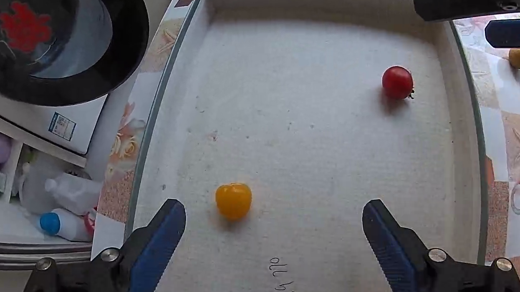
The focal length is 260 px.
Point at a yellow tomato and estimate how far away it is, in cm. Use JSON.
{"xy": [232, 198], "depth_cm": 14.0}
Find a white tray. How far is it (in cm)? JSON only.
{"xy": [269, 100], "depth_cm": 17.7}
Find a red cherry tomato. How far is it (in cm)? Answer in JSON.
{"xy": [397, 79], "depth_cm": 15.5}
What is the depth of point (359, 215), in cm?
14.6
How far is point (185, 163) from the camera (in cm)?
16.8
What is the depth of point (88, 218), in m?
0.51
